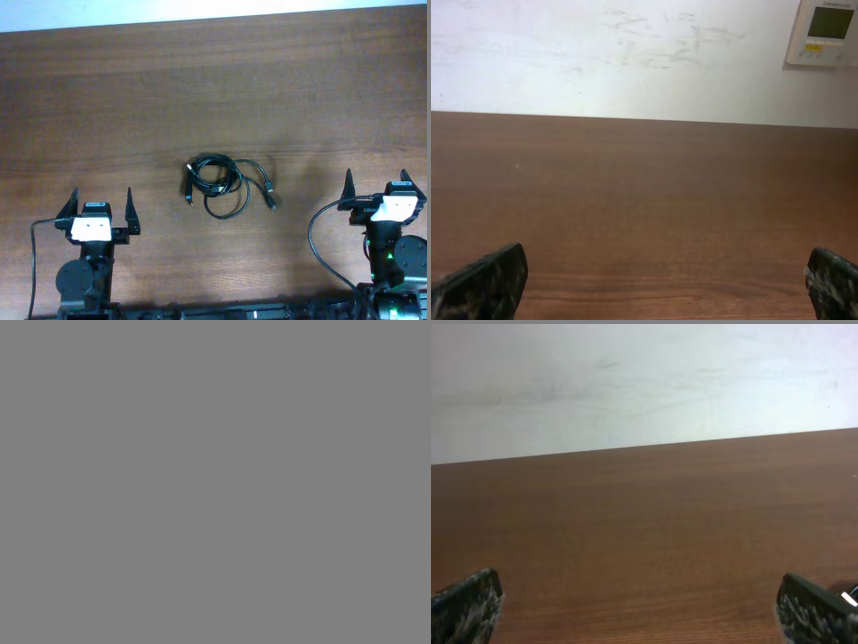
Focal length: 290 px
(1) How far is the white wall panel at (836,32) from me, looking through this camera, in inches? Number only.
Solution: 21
(2) Checking: how far is the surface at (653,39) from my camera right now, in inches? Number only.
Solution: 21
(3) Please estimate how far the white wall panel at (836,32) lies from the surface at (633,62). Use inches. Number only.
Solution: 16
(4) Of the surface at (633,62) and the surface at (681,251), which has the smaller depth?
Solution: surface at (681,251)
(5) How much further from the camera does the surface at (462,110) appear to be than the surface at (792,204), in inches? Number only.
Solution: 9
